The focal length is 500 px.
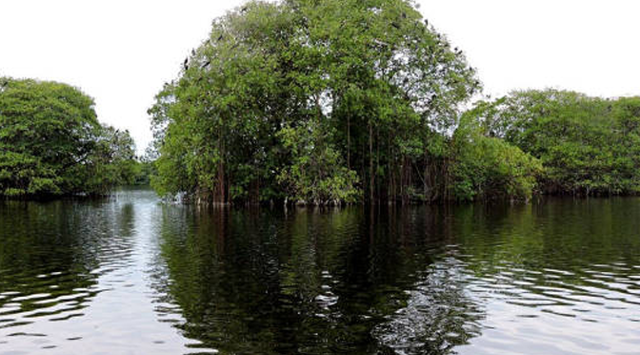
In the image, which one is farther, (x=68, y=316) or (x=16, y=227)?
(x=16, y=227)

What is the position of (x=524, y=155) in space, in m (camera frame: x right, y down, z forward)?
(28.25, -3.09, 68.94)

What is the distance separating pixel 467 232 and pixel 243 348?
2170 centimetres

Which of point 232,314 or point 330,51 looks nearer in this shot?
point 232,314

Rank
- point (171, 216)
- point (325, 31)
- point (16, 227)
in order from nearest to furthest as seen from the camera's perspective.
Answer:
point (16, 227) < point (171, 216) < point (325, 31)

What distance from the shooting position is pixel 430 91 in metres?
58.2

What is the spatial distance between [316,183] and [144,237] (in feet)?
85.3

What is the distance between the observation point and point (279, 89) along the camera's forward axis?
53.2 metres

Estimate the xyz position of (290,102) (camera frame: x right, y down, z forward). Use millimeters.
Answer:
(-3294, -8477, 56531)

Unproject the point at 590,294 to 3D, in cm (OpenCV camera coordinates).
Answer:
(779, 335, 1433)

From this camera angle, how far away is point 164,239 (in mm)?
26562

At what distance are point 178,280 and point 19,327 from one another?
542cm

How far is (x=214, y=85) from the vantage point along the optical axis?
51219 millimetres

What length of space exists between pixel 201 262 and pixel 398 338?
35.2 feet

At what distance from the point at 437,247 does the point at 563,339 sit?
1254 cm

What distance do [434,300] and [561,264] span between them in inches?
308

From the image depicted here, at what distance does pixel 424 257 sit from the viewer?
20516 millimetres

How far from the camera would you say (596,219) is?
124 ft

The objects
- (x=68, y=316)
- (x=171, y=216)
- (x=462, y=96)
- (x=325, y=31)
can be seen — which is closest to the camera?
(x=68, y=316)

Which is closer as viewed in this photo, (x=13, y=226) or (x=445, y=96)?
(x=13, y=226)

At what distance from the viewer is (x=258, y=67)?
5091cm

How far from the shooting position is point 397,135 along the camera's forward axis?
57844mm

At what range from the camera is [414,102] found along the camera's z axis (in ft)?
192
